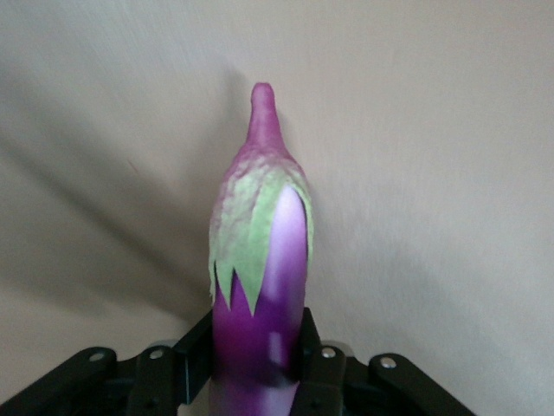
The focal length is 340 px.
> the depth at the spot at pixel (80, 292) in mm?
Approximately 156 millimetres
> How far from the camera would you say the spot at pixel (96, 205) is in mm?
Approximately 147 millimetres
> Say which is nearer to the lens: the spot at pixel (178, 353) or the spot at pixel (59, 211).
The spot at pixel (178, 353)
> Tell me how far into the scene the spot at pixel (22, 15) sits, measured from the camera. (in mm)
Approximately 126 millimetres
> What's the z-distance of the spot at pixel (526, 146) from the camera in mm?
Approximately 167 millimetres
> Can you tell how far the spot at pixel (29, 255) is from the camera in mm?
Approximately 149 millimetres
